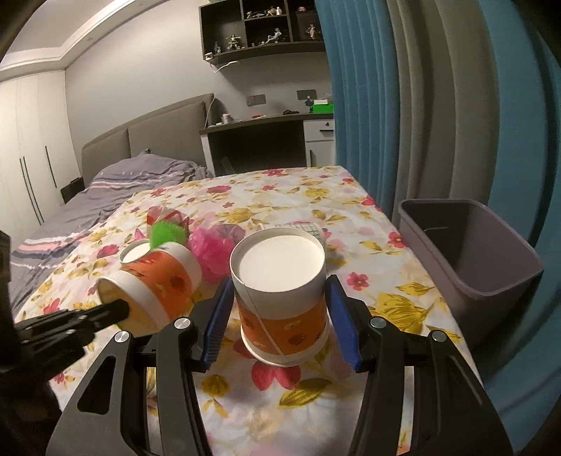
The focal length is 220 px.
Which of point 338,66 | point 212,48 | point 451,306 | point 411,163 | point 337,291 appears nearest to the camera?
point 337,291

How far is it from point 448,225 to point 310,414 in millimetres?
413

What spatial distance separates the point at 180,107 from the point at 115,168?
2.576 feet

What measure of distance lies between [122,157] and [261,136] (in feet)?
4.712

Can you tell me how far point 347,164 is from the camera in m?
1.155

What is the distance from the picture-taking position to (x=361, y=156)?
90.7 cm

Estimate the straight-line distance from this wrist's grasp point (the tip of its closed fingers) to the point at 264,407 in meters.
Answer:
0.112

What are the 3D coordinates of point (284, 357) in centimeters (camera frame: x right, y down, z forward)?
(0.4, 8.7, 12.9)

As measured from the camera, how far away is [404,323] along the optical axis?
186mm

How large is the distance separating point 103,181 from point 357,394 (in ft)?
6.907

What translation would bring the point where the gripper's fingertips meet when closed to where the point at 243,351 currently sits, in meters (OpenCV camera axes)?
(-0.036, 0.083, 0.057)

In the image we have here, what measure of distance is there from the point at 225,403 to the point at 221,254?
149 mm

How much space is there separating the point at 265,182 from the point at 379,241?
0.379 m

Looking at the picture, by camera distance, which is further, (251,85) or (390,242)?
(251,85)

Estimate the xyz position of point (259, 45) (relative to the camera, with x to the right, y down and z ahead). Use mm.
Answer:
(-153, -1428, 1225)

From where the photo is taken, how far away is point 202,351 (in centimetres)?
6.5

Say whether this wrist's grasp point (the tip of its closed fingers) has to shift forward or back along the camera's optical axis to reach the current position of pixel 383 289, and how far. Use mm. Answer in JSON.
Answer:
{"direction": "forward", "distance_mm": 102}

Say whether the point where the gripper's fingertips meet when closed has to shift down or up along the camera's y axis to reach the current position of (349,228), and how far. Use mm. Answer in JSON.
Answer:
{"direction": "up", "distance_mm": 38}

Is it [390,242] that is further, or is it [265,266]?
[390,242]

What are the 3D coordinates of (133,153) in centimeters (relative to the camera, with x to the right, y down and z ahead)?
(-140.3, -73.1, 165.4)

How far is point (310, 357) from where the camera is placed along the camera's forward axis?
5.35 inches

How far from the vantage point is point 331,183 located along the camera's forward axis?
0.546m

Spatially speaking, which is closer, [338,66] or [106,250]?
[106,250]

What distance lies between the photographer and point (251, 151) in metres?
1.666

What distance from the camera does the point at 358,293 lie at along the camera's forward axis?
234 mm

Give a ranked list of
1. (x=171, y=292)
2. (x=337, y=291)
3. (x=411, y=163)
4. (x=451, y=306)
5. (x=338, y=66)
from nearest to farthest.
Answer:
(x=337, y=291) → (x=171, y=292) → (x=451, y=306) → (x=411, y=163) → (x=338, y=66)

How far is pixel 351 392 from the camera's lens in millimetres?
137
